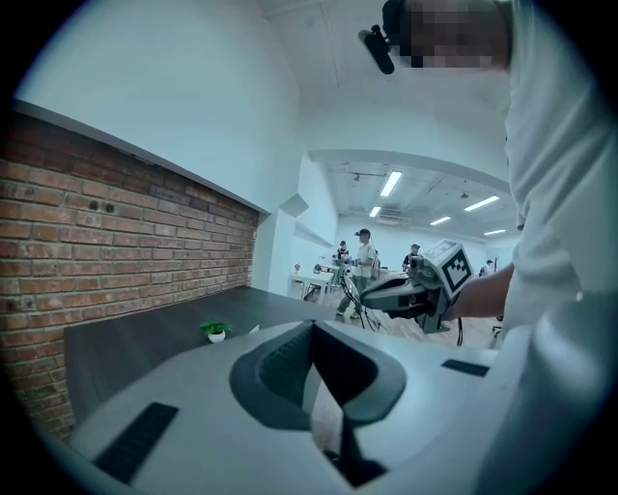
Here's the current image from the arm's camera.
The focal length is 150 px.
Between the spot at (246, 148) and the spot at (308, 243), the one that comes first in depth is the spot at (246, 148).
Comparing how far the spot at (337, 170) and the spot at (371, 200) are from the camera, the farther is the spot at (371, 200).
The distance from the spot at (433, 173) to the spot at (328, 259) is 3.76 m.
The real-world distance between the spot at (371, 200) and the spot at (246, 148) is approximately 4.44 m.
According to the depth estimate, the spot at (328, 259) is 4.76 m from the camera.
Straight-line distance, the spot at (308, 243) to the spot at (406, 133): 2.35 m.
